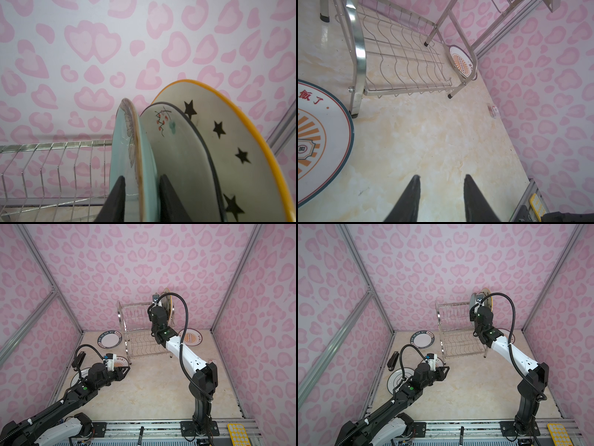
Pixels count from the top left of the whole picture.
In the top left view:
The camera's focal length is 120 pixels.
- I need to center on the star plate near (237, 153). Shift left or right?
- Should be right.
